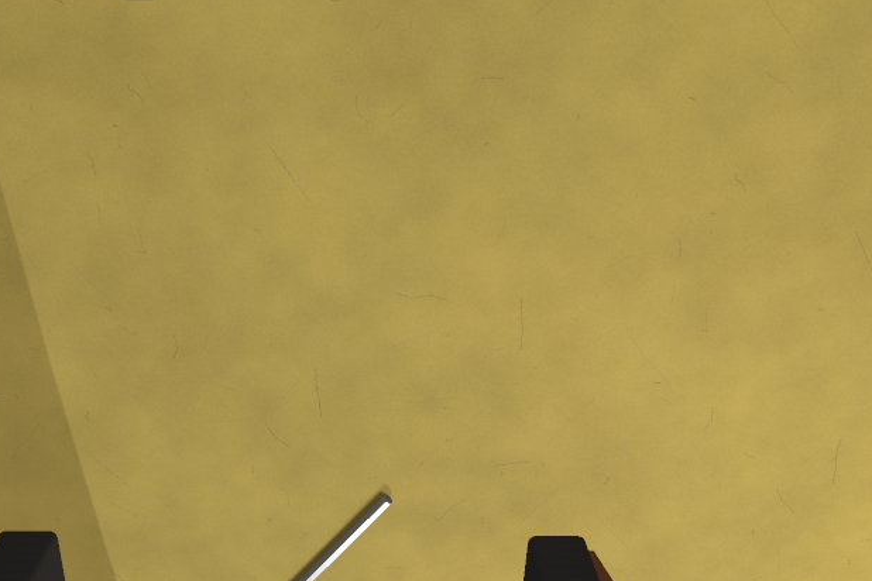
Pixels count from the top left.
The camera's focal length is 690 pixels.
Only counting the approach direction, the driver bit at column 344, row 542 is forward of the fingertip plane by fourteen centimetres.
The along-axis distance from the fingertips to the point at column 99, row 244 works out to fifteen centimetres.
From the lens, the point at column 67, row 449 is about twenty-seven centimetres away.
The camera sees the point at column 299, row 470 at a depth of twenty-seven centimetres.
Aligning the TCP with the point at column 67, row 449 requires a shift to the left.
The lateral move that lines the hand up with the point at column 99, row 244 is nine centimetres left.
